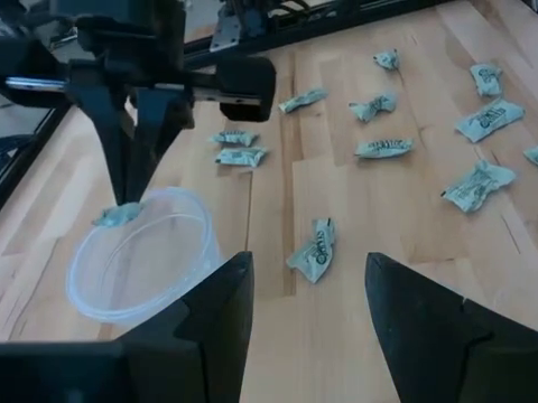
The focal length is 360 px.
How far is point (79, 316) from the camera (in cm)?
32.7
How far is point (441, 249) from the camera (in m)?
0.275
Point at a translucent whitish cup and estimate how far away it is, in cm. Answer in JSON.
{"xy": [146, 259], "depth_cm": 30.2}
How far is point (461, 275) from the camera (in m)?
0.257
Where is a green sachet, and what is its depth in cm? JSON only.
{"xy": [490, 177], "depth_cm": 29.9}
